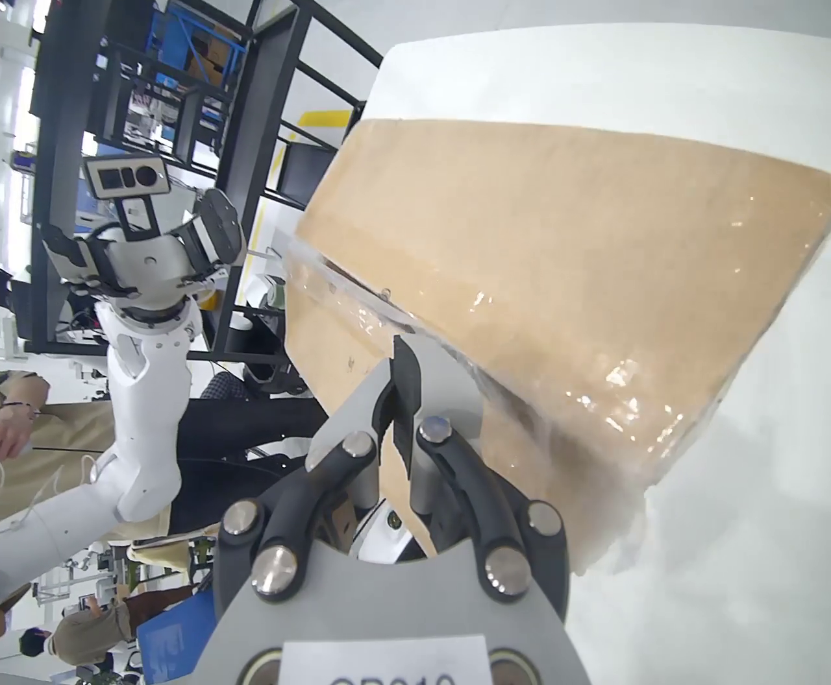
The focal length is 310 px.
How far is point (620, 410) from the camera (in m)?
0.098
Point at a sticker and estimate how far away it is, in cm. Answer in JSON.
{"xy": [431, 660], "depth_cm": 4.4}
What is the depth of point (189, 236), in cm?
26.9
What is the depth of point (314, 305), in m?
0.281
